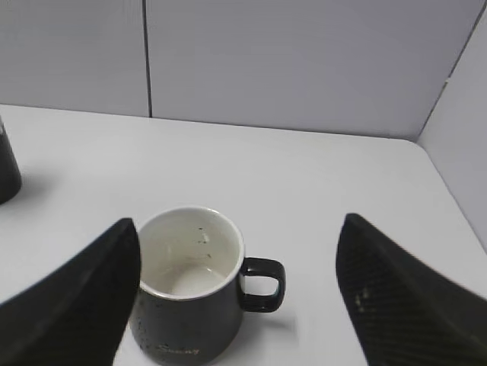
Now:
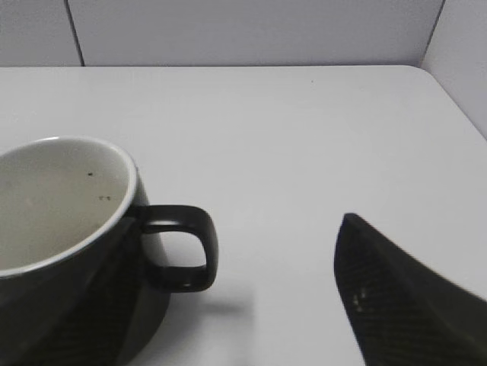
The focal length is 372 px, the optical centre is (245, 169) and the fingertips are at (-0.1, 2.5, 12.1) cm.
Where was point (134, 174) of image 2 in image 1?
[240, 236]
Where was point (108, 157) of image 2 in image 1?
[218, 220]
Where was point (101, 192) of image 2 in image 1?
[202, 239]
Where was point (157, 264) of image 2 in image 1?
[243, 293]
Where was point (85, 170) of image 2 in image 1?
[198, 226]
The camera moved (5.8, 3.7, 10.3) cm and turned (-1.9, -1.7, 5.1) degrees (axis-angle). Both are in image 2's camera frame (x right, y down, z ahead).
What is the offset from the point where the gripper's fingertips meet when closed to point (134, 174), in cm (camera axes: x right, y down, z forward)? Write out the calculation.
In image 1: (240, 236)
Lens distortion: small
With the camera's turn undone = (240, 236) rotated by (1.9, 1.7, -5.1) degrees = (256, 223)
Parallax in x = 256 - 134 = 122 px
Pixels from centre = 256 - 245 = 11 px
Depth = (focal length * move right - pixels from centre * move ahead) / parallax = (372 * 5.8 - 11 * 10.3) / 122 = (2157.6 - 113.3) / 122 = 2044.3 / 122 = 16.8 cm
Right of the camera = (x - centre x) * depth / focal length = (134 - 245) * 16.8 / 372 = -5.0 cm
Down from the camera = (y - centre y) * depth / focal length = (174 - 169) * 16.8 / 372 = 0.2 cm
Offset = (right, down, depth) - fingertips = (-5.0, 0.2, 16.8) - (-0.1, 2.5, 12.1) = (-4.9, -2.3, 4.7) cm
Between the fingers? no
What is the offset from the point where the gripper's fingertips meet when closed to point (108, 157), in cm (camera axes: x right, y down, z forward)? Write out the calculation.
In image 1: (218, 220)
Lens distortion: small
With the camera's turn undone = (218, 220) rotated by (1.9, 1.7, -5.1) degrees = (233, 209)
Parallax in x = 233 - 108 = 125 px
Pixels from centre = 233 - 245 = -12 px
Depth = (focal length * move right - pixels from centre * move ahead) / parallax = (372 * 5.8 - (-12) * 10.3) / 125 = (2157.6 - (-123.6)) / 125 = 2281.2 / 125 = 18.2 cm
Right of the camera = (x - centre x) * depth / focal length = (108 - 245) * 18.2 / 372 = -6.7 cm
Down from the camera = (y - centre y) * depth / focal length = (157 - 169) * 18.2 / 372 = -0.6 cm
Offset = (right, down, depth) - fingertips = (-6.7, -0.6, 18.2) - (-0.1, 2.5, 12.1) = (-6.6, -3.1, 6.1) cm
Between the fingers? no
